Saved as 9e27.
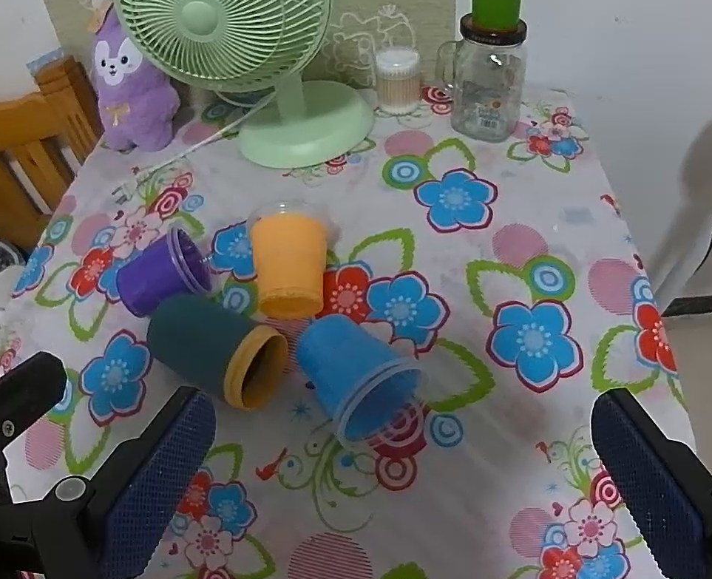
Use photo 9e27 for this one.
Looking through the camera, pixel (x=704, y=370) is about 99 centimeters away.
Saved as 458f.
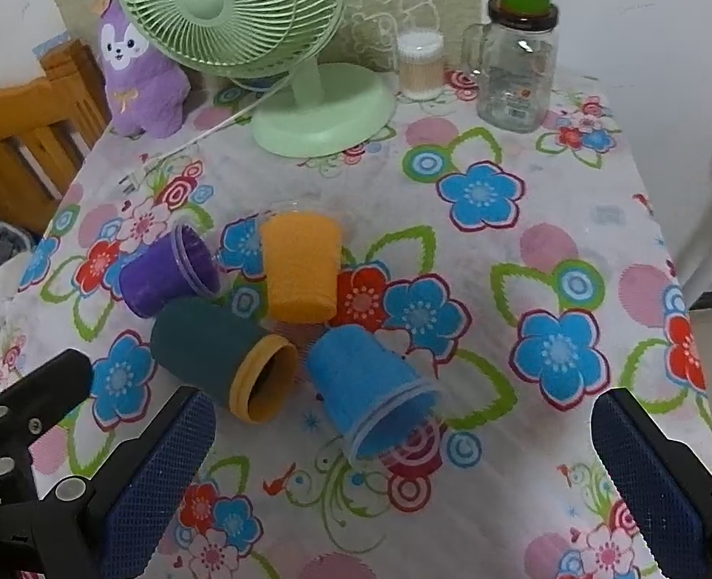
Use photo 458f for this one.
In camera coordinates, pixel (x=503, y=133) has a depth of 46 centimeters.
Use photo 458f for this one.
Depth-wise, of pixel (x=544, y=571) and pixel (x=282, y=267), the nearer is pixel (x=544, y=571).
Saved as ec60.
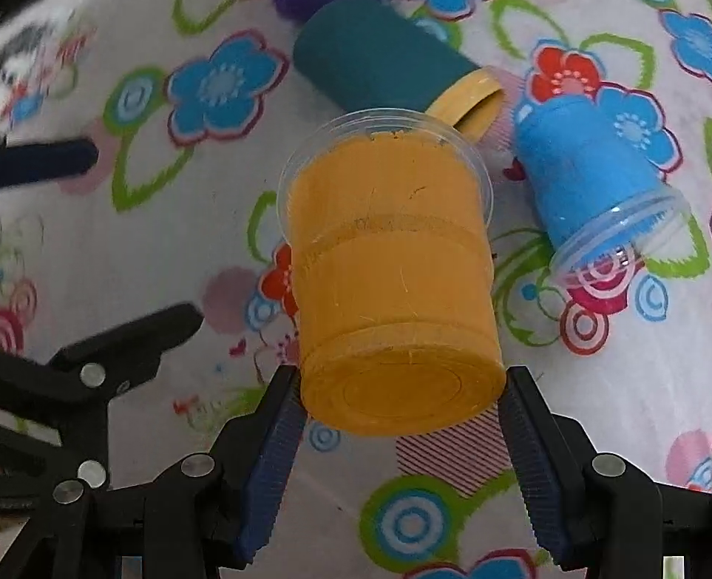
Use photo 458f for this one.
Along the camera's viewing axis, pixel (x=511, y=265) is 37 centimeters out.
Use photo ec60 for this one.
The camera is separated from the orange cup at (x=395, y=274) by 11 centimeters.
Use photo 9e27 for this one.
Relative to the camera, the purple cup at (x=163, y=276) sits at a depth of 37 centimeters.
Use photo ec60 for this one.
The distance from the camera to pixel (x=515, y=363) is 22 centimeters.
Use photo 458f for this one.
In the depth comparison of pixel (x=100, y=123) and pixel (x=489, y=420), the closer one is pixel (x=489, y=420).
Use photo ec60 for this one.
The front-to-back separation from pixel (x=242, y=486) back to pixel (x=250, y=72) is 19 centimeters.
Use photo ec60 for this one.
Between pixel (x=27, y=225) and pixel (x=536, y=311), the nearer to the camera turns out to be pixel (x=536, y=311).
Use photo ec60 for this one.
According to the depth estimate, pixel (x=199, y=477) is 8 centimeters from the camera.
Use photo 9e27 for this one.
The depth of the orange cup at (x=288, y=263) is 36 centimeters.
